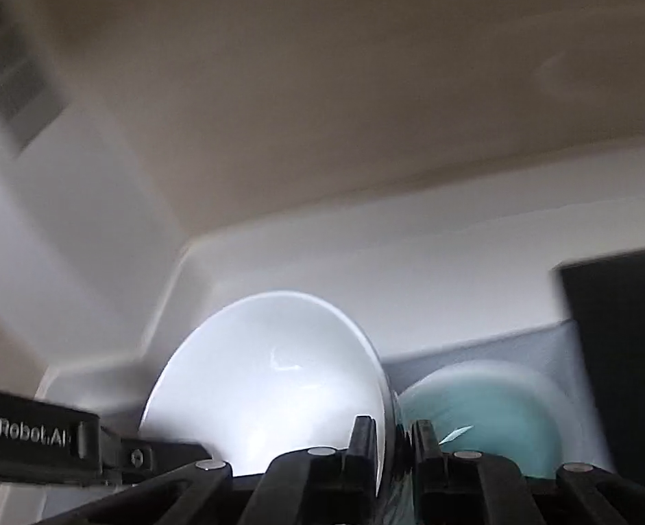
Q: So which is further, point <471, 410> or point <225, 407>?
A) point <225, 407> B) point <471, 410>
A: B) point <471, 410>
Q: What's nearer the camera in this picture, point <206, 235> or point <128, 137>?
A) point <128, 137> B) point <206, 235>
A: A) point <128, 137>
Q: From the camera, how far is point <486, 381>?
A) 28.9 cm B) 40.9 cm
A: A) 28.9 cm
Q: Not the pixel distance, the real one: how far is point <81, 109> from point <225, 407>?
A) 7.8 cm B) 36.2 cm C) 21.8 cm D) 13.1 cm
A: B) 36.2 cm
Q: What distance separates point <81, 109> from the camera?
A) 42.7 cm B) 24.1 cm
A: A) 42.7 cm
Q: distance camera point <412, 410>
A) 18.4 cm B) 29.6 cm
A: B) 29.6 cm
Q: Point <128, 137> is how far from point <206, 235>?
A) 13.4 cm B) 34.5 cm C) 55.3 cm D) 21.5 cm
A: A) 13.4 cm
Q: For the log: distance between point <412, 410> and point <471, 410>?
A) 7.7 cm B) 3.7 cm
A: B) 3.7 cm
